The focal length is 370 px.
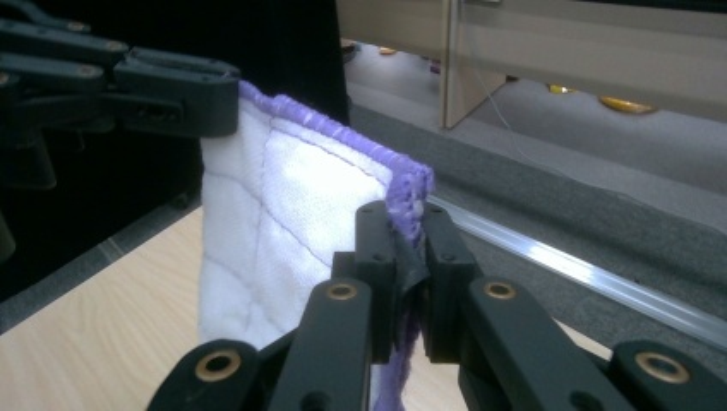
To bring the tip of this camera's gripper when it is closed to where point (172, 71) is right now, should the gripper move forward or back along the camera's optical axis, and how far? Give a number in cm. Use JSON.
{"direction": "forward", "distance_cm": 2.2}

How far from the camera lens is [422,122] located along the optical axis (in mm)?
1832

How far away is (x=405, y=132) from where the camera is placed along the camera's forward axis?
1785 millimetres

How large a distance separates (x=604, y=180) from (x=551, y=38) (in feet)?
1.90

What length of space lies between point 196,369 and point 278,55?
1.29 metres

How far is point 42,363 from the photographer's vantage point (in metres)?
0.43

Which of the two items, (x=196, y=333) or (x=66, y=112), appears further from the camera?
(x=196, y=333)

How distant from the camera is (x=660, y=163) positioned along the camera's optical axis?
1460 mm

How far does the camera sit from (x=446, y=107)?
1.68m

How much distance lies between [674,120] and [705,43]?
763 mm

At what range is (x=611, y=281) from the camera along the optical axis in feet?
3.62

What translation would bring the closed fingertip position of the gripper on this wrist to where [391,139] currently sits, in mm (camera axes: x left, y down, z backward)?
(-128, -317, -1647)

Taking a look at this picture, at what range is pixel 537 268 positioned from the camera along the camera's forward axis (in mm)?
1173

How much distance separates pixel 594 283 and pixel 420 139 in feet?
3.04

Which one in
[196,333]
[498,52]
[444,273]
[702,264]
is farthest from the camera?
[498,52]

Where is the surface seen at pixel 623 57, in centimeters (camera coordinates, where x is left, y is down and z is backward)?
(-82.2, -46.8, -116.7)

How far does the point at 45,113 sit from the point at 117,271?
1.635 ft

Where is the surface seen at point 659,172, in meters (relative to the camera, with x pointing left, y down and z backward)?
(-1.143, -0.128, -1.425)

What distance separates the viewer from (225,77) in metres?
0.14

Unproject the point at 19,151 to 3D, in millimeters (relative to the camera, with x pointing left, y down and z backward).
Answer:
(104, -16, -112)

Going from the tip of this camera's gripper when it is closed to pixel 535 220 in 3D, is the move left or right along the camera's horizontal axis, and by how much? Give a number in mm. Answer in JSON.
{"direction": "right", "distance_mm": 605}

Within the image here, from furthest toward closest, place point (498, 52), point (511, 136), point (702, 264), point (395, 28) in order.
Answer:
point (511, 136), point (395, 28), point (498, 52), point (702, 264)

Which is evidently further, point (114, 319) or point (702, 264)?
point (702, 264)

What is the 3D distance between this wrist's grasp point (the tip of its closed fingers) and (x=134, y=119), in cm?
10.0

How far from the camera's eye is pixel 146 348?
43.1 centimetres

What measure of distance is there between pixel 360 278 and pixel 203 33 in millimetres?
1180

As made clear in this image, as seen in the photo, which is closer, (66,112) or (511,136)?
(66,112)
